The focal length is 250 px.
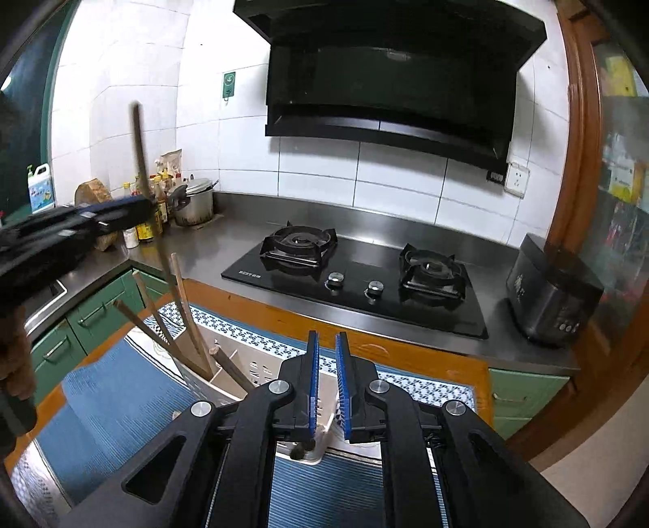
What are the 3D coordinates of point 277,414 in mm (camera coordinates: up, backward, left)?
(-44, -70, 15)

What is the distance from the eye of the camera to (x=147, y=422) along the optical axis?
26.1 centimetres

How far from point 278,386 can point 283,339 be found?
1.305 feet

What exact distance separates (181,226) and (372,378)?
1139mm

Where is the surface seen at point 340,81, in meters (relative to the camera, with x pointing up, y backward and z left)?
(0.653, -0.647, -0.056)

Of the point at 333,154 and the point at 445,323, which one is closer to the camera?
the point at 445,323

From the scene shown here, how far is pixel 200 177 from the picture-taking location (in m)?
1.086

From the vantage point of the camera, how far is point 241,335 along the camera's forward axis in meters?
0.453

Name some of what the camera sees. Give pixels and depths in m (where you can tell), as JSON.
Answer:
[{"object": "blue mat", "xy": [118, 410]}, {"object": "tabletop", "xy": [284, 321], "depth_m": 0.521}]

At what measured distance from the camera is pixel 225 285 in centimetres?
64.1

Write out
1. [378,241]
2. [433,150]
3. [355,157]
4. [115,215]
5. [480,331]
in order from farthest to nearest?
[378,241], [355,157], [433,150], [480,331], [115,215]

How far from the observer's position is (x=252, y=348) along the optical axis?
258mm

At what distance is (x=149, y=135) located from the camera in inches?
33.40

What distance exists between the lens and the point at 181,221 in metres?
0.969

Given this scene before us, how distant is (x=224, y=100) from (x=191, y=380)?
1.151m

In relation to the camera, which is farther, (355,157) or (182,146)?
(182,146)

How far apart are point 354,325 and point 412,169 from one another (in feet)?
2.029

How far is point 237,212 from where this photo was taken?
3.566 ft
